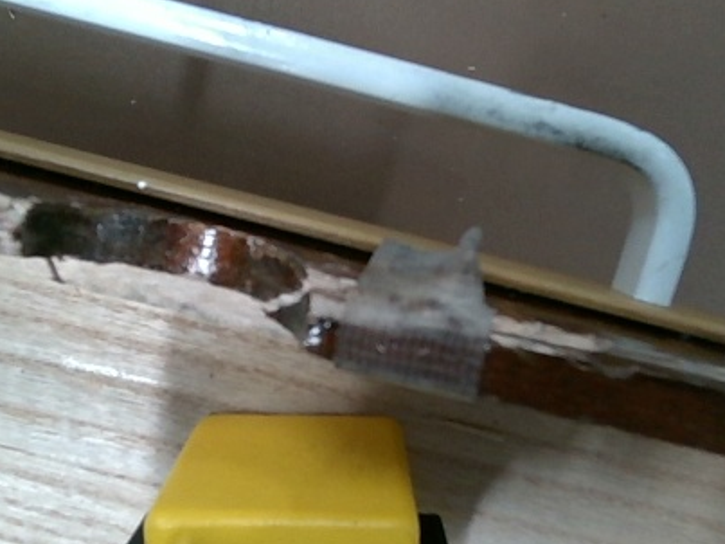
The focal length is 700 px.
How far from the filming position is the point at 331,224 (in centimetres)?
12.4

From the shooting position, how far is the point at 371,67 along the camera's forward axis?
12.4 cm

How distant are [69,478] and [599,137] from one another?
146 mm

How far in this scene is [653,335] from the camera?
111 mm

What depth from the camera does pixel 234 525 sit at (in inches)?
4.90

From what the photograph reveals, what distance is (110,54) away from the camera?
264 millimetres

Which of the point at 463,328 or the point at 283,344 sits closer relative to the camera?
the point at 463,328

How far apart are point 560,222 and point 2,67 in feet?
0.73

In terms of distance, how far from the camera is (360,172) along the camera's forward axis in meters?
0.27

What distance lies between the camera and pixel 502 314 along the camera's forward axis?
0.10m

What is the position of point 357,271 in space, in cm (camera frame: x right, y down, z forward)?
(-0.1, 0.0, 10.2)

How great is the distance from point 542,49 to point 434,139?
51mm

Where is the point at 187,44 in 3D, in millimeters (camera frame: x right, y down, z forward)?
(-31, -40, 124)

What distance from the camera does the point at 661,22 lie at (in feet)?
0.85

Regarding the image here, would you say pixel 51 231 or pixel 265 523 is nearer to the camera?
pixel 51 231

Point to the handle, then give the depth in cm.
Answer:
(247,35), 12.3 cm

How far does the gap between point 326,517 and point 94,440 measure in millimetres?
74

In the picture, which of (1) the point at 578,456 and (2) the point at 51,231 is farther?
(1) the point at 578,456
